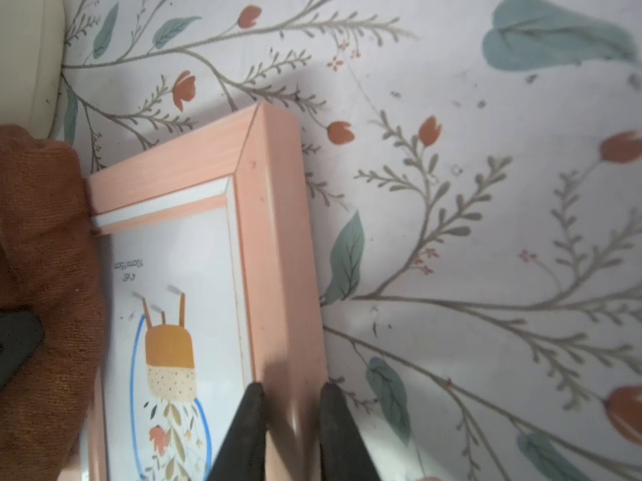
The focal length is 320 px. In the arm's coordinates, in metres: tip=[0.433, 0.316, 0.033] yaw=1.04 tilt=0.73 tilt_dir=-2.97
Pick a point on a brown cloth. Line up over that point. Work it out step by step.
Brown cloth: at (28, 258)
Spot straight below the gripper: (295, 404)
Gap right in the image: about -0.116 m
Gap up in the image: about 0.037 m
Image right, in the arm's axes = (cos(yaw), sin(yaw)) = (cos(1.04), sin(1.04)) = (0.506, 0.862)
Image up, in the arm's axes = (-sin(yaw), cos(yaw)) = (-0.862, 0.506)
Move = gap right * image right + gap up * image up = -0.116 * (0.506, 0.862) + 0.037 * (-0.862, 0.506) = (-0.091, -0.081) m
Target = tip + move = (0.433, 0.316) + (-0.091, -0.081) = (0.342, 0.235) m
Length of the move = sqrt((-0.091)^2 + (-0.081)^2) = 0.122 m
Already lined up (within 0.02 m)? 0.122 >= 0.02, so no
